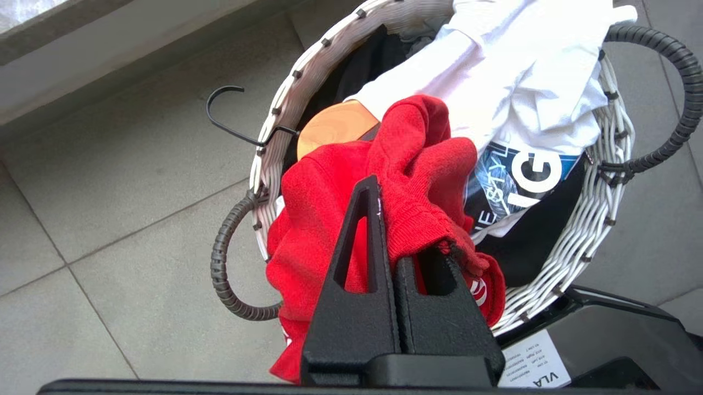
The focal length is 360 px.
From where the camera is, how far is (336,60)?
1.153 ft

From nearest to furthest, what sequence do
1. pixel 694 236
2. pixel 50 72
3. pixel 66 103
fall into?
pixel 50 72, pixel 66 103, pixel 694 236

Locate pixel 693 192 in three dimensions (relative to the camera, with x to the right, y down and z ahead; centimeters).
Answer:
(66.9, -1.1, 69.0)

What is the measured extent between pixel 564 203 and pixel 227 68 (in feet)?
1.868

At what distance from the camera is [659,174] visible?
68.2cm

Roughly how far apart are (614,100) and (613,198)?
3.58 inches

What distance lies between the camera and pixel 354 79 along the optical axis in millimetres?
372

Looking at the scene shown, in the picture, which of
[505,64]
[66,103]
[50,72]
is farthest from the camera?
[66,103]

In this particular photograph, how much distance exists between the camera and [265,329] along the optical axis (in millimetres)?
714

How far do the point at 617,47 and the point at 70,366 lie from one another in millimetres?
1217

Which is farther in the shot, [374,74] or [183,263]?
[183,263]

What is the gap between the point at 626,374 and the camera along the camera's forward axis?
47.1cm

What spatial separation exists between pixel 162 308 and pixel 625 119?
0.786m

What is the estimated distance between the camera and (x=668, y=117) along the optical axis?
0.665 m

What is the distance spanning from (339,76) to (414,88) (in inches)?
4.10

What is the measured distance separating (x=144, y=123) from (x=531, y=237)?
0.651m

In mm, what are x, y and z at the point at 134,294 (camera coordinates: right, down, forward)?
(-424, 190, 700)

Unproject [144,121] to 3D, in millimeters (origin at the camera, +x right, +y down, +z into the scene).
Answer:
(-372, -139, 647)

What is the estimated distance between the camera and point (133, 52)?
52.0 cm

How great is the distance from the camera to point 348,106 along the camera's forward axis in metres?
0.328

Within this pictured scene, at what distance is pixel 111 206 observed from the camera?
0.672 m

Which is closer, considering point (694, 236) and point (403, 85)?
point (403, 85)

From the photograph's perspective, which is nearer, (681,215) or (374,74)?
(374,74)
